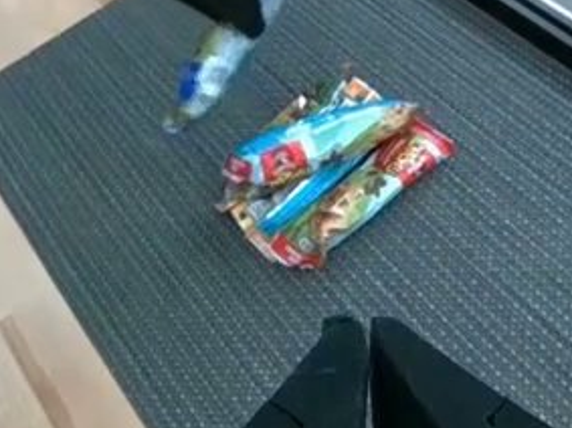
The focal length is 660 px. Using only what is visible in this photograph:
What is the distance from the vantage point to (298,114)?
0.437 meters

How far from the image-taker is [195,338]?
39.4cm

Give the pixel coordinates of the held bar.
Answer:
[209, 77]

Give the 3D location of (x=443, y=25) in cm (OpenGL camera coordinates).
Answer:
(11.7, 13.9, -48.6)

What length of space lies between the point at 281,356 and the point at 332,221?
0.277 feet

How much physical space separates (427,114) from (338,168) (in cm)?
8.6

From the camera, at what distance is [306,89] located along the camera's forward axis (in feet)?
1.567

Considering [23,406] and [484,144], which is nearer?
[23,406]

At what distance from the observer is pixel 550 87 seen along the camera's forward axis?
43.9 centimetres

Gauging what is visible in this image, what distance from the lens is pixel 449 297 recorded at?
0.377 metres

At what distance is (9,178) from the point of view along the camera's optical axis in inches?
19.09

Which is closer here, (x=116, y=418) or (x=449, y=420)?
(x=449, y=420)

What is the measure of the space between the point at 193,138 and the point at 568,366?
287 millimetres

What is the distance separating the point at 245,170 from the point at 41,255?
159 mm

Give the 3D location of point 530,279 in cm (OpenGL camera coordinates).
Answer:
(14.2, -3.8, -37.4)

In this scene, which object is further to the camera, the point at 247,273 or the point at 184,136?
the point at 184,136

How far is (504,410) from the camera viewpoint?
0.070 metres

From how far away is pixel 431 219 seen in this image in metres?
0.406
